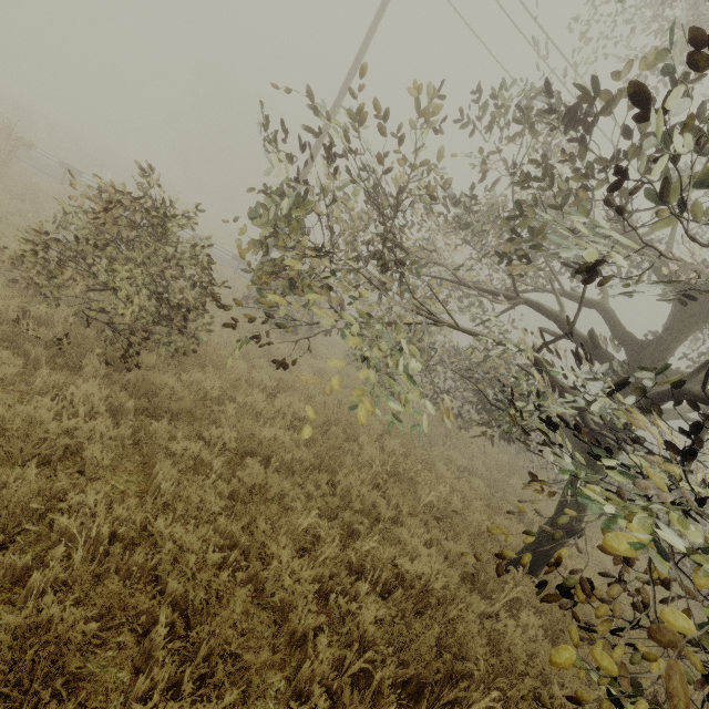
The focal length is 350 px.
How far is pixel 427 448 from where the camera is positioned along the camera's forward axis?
351 inches

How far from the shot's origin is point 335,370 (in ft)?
37.0

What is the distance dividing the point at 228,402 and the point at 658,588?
37.3 feet

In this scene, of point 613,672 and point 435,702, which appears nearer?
point 613,672

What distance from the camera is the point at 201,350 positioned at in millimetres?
6996

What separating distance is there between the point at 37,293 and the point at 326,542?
5.95 meters

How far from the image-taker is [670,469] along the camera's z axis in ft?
7.32

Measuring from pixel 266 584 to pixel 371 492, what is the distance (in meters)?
2.12

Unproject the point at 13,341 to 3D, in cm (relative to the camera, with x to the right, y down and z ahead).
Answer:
(-472, -18, 491)

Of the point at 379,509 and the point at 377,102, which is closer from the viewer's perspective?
the point at 377,102

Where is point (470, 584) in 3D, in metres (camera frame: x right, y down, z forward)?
(1.85, 3.68, 5.67)

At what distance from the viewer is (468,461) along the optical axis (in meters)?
9.91

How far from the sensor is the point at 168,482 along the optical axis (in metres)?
3.97

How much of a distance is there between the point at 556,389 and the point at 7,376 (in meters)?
6.91

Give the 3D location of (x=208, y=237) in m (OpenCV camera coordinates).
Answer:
(-2.18, -1.75, 5.31)

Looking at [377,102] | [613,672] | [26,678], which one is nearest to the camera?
[613,672]

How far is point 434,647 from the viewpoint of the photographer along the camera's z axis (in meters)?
3.41

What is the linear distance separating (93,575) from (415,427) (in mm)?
3135

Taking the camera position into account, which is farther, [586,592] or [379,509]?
[379,509]

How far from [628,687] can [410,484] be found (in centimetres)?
509

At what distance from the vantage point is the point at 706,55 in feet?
5.81

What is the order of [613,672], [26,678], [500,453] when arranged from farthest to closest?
[500,453] > [26,678] > [613,672]
